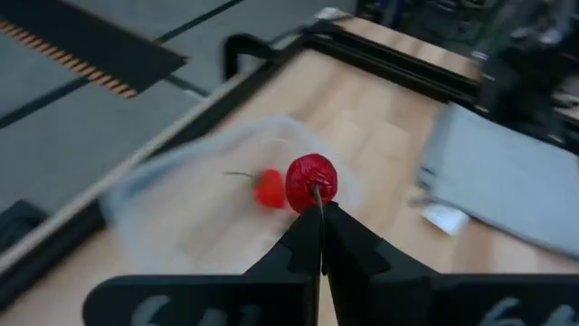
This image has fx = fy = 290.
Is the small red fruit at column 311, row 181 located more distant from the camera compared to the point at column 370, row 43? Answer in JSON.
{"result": false}
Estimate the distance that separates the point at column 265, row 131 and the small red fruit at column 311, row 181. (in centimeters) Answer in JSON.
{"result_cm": 28.0}
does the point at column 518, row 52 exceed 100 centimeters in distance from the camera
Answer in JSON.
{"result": false}
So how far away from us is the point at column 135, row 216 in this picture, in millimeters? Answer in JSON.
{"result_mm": 291}
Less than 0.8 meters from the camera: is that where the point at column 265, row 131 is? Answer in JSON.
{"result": true}
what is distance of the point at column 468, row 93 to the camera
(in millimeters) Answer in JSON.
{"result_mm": 468}
